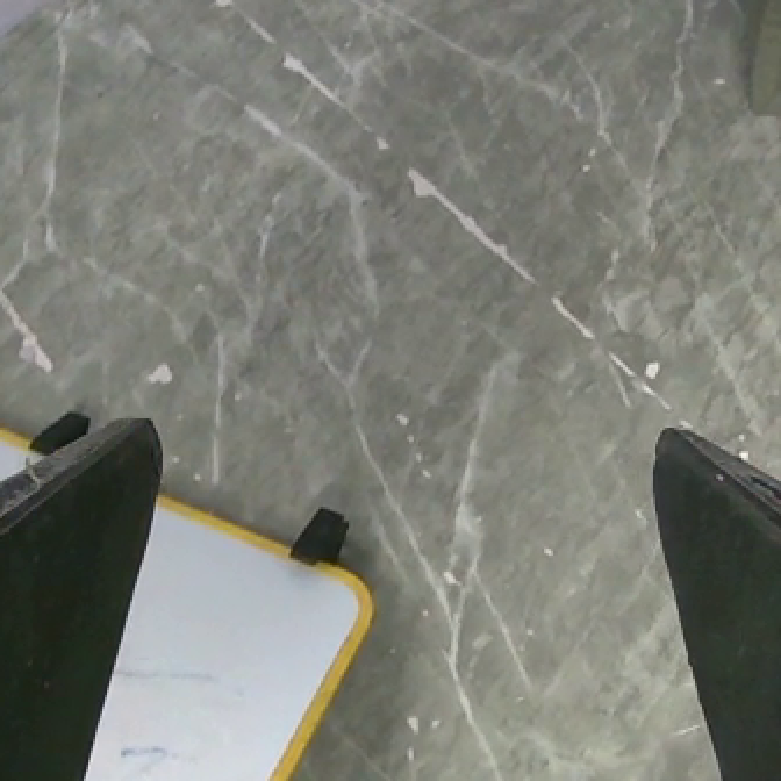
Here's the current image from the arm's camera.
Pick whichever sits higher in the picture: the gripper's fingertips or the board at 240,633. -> the gripper's fingertips
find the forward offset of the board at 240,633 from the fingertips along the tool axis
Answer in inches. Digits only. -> 2.7
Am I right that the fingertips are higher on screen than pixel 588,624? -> yes
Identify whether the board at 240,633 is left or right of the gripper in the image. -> left
